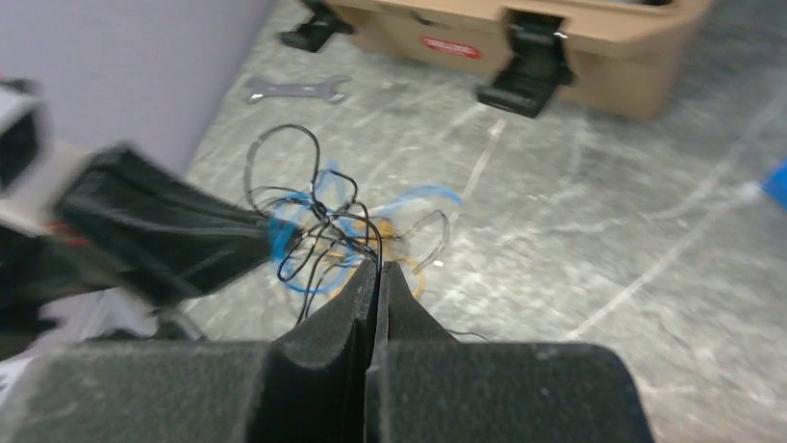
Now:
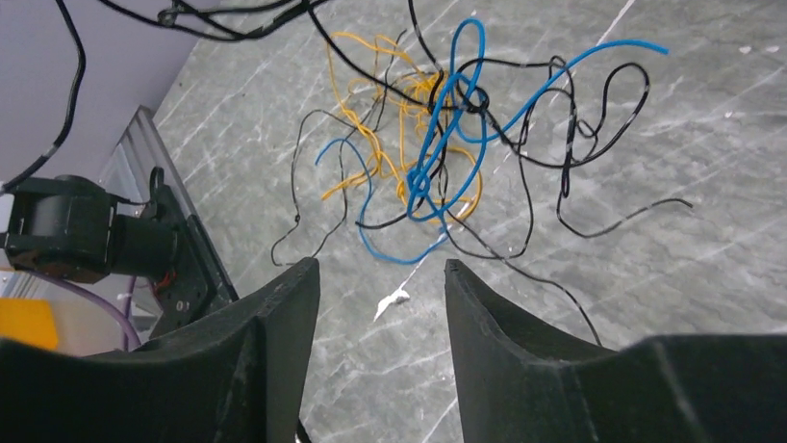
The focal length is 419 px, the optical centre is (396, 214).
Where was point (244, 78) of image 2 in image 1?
hidden
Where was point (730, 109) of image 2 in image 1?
[532, 228]
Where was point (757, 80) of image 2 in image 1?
[540, 212]
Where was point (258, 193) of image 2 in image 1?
[259, 311]
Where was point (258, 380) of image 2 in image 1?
on the gripper
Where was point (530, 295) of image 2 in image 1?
hidden
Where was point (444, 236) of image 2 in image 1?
hidden
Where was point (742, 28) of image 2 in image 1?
[529, 186]
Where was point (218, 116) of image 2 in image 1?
hidden
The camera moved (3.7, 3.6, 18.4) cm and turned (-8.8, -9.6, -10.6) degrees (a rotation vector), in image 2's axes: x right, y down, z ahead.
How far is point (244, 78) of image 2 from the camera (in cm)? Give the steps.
Match in image 1: hidden, so can't triangulate
Estimated depth ≈ 48.9 cm
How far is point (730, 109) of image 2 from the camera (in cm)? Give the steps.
Match in image 1: (532, 228)
Lens distortion: small
Corrected for the turn = (532, 228) rotated by (8.8, 9.6, 10.6) degrees = (616, 196)
Shift in x = 616 − 730 = -114 px
Pixels from centre = 616 − 396 = 220 px
Depth = (focal length × move right − pixels from centre × move ahead) / shift = (419 × 3.7 − 220 × 18.4) / (-114) = (1550.3 − 4048) / (-114) = -2497.7 / (-114) = 21.9 cm
